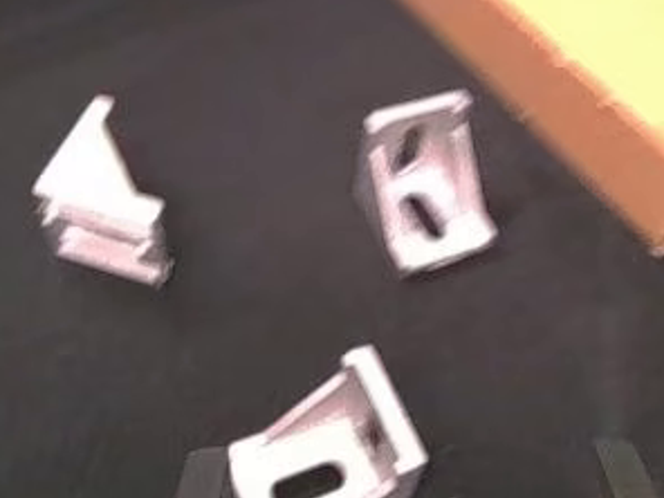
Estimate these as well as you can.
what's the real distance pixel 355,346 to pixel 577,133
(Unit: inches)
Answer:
My estimate is 4.7in.
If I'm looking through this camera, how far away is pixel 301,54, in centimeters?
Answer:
35.9cm.
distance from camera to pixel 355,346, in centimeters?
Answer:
I'd estimate 28.6cm.
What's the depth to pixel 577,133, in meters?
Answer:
Approximately 0.326m.
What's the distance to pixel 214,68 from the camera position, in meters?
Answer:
That's 0.350m.
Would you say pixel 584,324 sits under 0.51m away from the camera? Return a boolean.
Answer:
true
